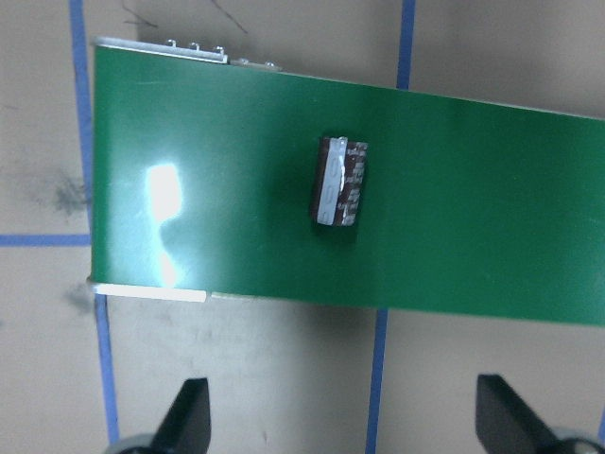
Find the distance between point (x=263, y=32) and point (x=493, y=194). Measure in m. about 0.197 meters
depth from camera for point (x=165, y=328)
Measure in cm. about 36.1 centimeters
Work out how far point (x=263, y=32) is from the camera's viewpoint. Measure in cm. about 31.6 centimeters
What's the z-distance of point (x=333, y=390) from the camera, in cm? about 38.9 centimeters
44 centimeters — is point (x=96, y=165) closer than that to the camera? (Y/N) Y
